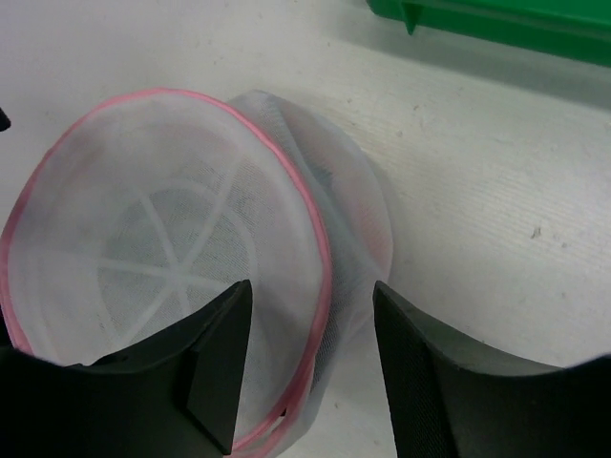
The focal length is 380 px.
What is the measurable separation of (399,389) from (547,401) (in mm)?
68

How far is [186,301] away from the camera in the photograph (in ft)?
0.565

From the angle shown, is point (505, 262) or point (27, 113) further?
point (27, 113)

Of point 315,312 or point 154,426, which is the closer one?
point 154,426

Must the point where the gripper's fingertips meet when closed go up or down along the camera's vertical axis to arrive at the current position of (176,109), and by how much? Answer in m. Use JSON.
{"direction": "up", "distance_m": 0.070}

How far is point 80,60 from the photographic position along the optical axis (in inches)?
13.88

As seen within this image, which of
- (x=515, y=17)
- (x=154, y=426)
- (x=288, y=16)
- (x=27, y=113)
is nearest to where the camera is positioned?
(x=154, y=426)

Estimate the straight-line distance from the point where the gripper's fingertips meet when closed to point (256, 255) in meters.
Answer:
0.025

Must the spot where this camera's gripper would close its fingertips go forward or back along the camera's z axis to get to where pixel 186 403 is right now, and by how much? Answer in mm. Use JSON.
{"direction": "back", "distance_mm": 72}

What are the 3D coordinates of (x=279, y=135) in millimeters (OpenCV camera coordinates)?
(-14, -42, 160)

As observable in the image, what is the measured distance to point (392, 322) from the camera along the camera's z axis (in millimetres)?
116

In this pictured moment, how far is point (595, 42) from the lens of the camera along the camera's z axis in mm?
176

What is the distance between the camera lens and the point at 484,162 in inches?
8.48

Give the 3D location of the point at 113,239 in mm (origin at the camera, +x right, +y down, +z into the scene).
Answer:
(-97, 2, 181)

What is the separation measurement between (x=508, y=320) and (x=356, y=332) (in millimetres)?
89

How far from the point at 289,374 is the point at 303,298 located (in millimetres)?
30

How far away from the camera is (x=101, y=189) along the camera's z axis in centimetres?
17.7

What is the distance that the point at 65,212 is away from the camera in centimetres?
18.0

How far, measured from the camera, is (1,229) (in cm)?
38.8

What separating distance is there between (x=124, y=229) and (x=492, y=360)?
16.7 centimetres

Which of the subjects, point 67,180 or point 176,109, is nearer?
point 176,109

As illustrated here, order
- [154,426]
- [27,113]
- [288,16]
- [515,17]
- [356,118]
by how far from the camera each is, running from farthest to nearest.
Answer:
1. [27,113]
2. [288,16]
3. [356,118]
4. [515,17]
5. [154,426]

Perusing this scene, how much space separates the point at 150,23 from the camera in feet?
1.048

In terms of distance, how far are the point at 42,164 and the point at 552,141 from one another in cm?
26.0

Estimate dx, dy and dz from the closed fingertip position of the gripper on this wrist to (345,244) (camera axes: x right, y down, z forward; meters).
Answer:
(0.015, -0.014, 0.013)

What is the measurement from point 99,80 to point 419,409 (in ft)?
1.256

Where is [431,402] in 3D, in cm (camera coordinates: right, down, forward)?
(2.5, 3.5, 7.9)
